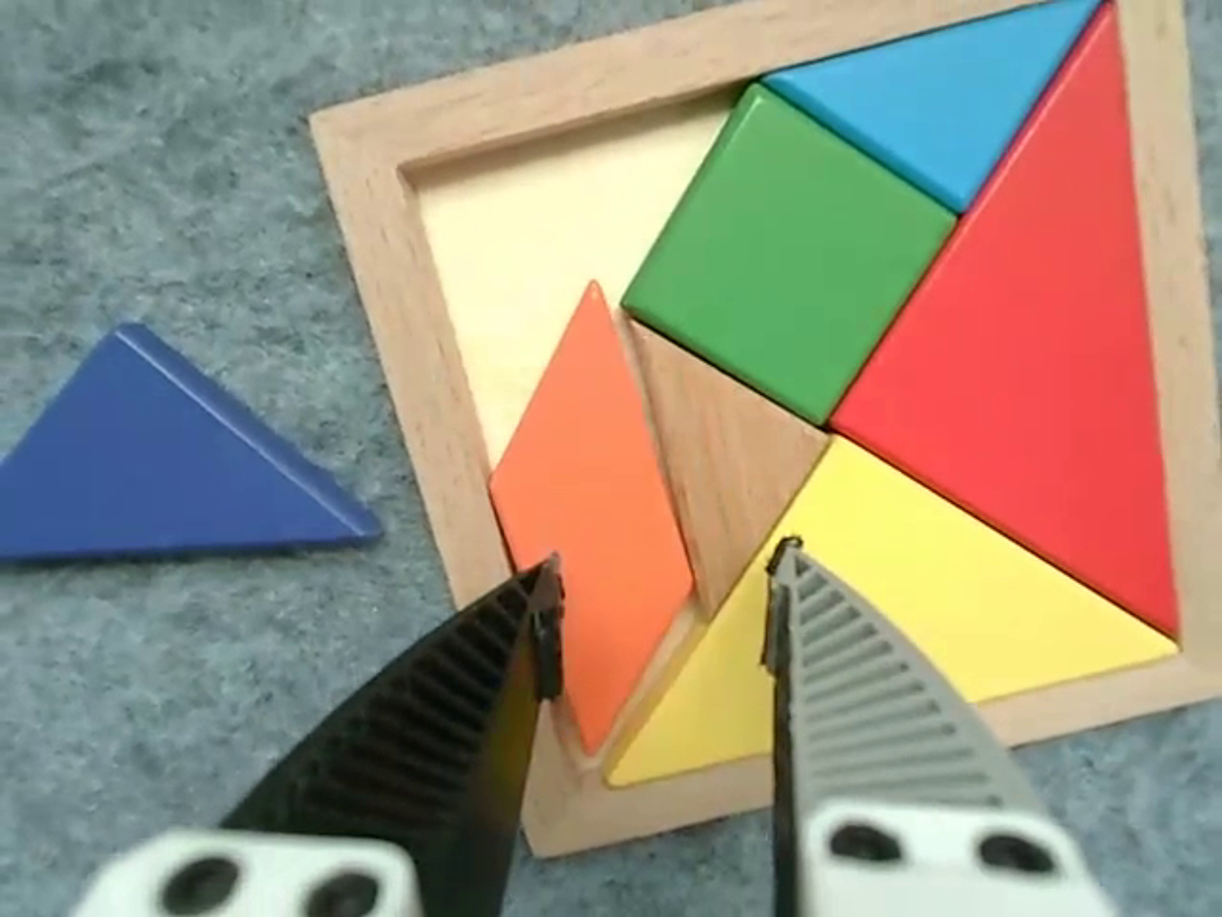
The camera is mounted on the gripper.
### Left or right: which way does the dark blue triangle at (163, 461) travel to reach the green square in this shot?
right

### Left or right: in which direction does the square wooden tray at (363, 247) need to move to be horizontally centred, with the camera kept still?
right

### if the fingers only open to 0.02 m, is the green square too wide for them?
Yes.

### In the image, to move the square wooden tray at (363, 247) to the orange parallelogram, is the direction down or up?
down

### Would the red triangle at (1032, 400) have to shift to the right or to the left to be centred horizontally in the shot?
left

